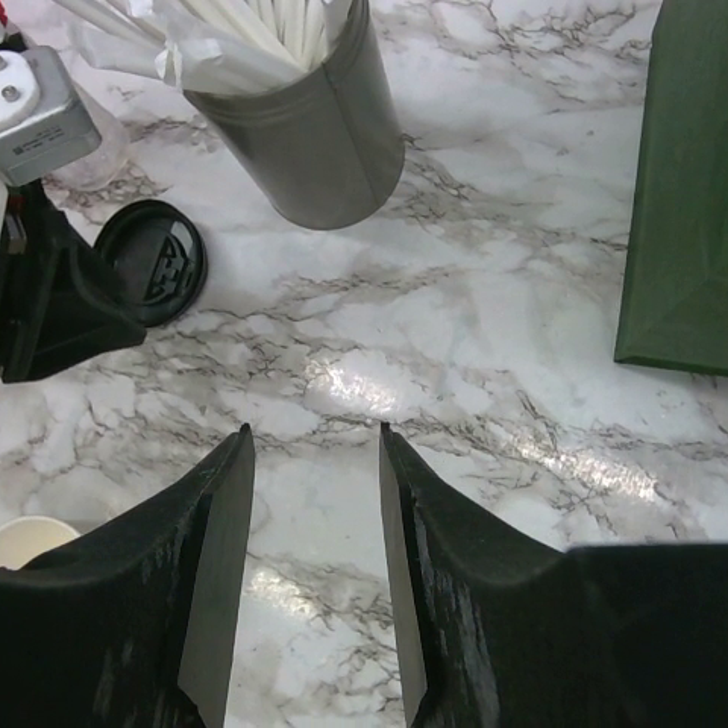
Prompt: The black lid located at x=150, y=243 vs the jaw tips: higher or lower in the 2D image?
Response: Higher.

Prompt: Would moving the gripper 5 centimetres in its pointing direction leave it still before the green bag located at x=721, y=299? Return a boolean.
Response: True

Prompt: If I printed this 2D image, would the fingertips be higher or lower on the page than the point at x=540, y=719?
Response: Higher.

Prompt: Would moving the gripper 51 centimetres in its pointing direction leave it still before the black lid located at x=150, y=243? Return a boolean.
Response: False

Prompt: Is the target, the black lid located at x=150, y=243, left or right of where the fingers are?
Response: Left.

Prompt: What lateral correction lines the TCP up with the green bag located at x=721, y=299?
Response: Right: 14.7 centimetres.

